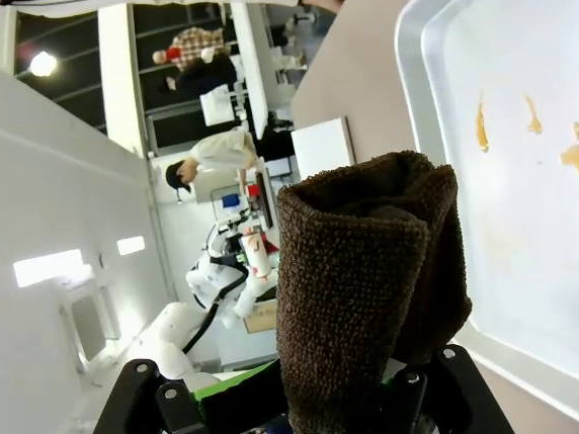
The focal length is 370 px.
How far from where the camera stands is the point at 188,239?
5.917 metres

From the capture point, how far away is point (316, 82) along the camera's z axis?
0.777m

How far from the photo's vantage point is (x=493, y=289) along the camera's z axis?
0.318 m

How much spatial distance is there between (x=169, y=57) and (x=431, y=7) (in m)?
4.238

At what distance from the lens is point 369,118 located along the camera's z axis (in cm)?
54.9

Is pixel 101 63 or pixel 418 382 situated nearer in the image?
pixel 418 382

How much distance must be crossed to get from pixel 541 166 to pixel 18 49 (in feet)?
21.057

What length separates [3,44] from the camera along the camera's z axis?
3.436 metres

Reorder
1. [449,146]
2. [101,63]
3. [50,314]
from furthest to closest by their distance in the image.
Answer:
[101,63] → [50,314] → [449,146]

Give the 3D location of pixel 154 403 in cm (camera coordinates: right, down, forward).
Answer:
(-4.1, 5.6, 9.6)

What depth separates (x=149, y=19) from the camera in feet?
16.999

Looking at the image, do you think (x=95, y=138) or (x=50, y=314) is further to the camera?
(x=95, y=138)

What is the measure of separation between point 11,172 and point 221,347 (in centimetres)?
462.7

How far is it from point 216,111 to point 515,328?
535.5 centimetres

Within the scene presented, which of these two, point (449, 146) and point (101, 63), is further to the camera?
point (101, 63)

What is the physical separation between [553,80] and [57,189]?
344.5 cm

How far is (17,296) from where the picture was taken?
75.58 inches

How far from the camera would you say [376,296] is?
83mm

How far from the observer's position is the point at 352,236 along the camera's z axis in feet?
0.266

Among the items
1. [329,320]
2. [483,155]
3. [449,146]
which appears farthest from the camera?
[449,146]

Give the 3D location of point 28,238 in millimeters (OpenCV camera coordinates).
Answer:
(-1904, 146, 2228)

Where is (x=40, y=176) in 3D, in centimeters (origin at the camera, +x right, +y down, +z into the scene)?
(-204.8, -34.6, 255.8)

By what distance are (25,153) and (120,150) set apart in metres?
2.560
